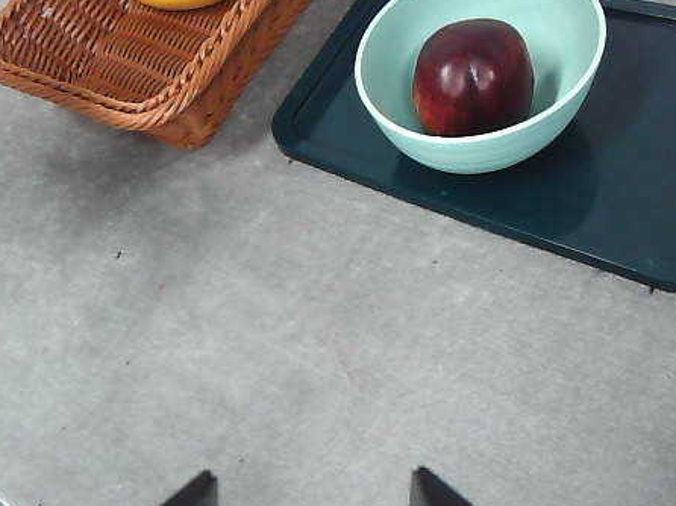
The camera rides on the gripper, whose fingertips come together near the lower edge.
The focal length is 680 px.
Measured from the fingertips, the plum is 26.8 cm away.
